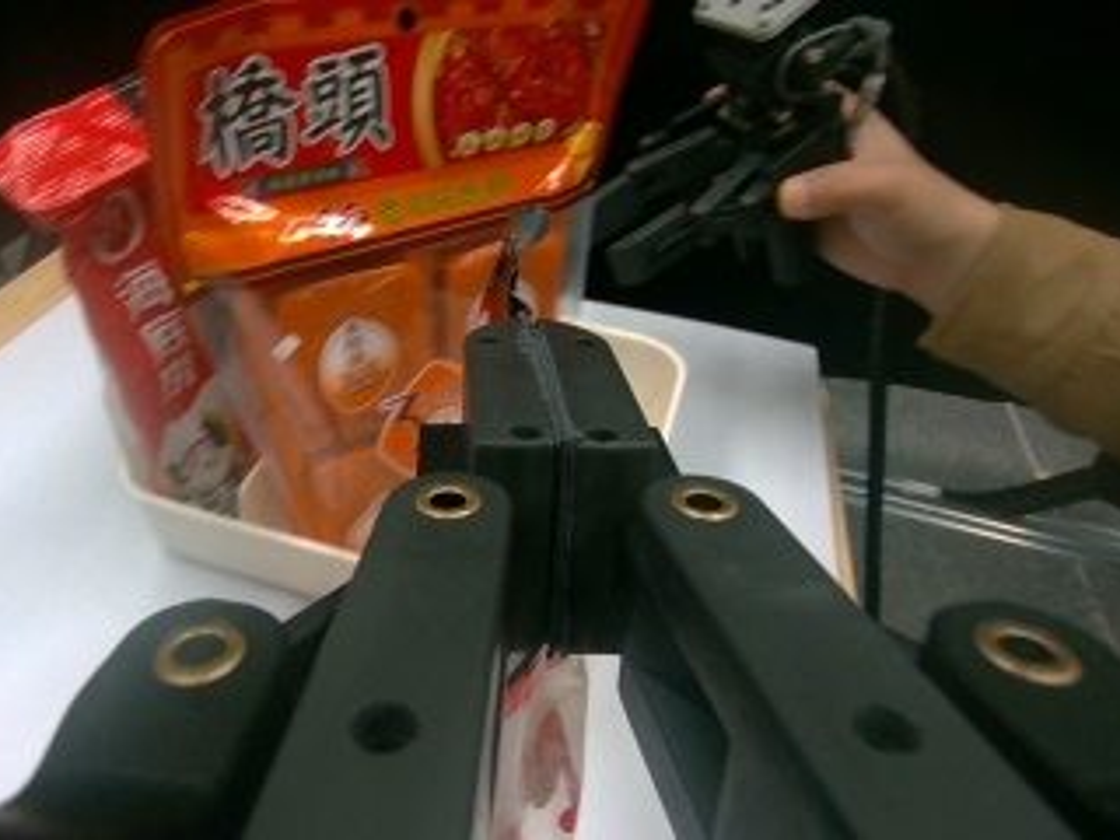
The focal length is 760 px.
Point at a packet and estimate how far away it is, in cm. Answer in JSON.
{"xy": [64, 166], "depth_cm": 24.1}
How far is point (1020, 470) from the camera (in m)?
1.46
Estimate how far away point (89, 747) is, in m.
0.05
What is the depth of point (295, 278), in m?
0.26
